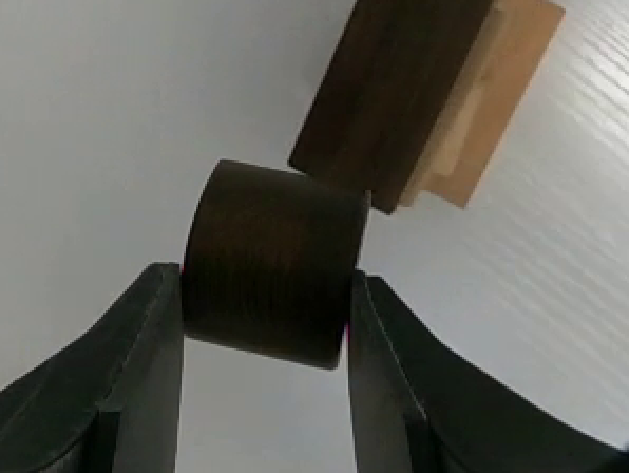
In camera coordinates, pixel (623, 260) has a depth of 295 mm.
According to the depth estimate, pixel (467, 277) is 310 mm from the camera.
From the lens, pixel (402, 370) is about 97 mm away.
